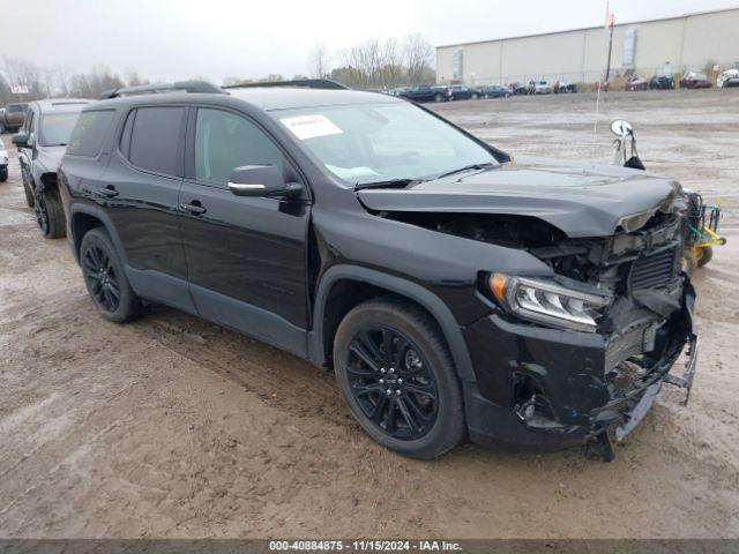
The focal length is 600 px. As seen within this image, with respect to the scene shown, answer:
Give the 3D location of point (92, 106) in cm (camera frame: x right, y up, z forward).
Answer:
(-241, 148, 523)

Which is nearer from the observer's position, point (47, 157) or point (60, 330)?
point (60, 330)

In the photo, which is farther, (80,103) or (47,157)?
(80,103)

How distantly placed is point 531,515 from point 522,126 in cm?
2379

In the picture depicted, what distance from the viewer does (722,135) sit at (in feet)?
57.6

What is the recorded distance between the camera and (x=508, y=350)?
8.41 ft

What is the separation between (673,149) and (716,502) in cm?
1425

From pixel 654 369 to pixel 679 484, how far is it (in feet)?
1.83

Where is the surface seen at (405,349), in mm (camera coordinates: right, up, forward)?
(182, -362, 3008)

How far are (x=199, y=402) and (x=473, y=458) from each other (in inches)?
70.9

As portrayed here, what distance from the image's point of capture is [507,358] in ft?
8.46

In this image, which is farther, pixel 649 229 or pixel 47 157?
pixel 47 157

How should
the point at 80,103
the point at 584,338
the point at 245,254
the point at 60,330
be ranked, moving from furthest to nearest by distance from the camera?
the point at 80,103 → the point at 60,330 → the point at 245,254 → the point at 584,338

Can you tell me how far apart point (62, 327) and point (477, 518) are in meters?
4.15

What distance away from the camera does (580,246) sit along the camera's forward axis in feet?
9.01

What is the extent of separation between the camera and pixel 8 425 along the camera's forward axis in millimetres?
3754

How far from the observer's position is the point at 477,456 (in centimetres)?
321

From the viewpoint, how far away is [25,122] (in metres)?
10.4

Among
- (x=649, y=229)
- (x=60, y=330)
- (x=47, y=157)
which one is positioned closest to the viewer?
(x=649, y=229)

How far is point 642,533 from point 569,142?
54.0 ft

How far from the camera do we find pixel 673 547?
2535 millimetres

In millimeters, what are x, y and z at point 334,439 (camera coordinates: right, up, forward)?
(-199, -919, 3398)

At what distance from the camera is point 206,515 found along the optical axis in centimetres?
285
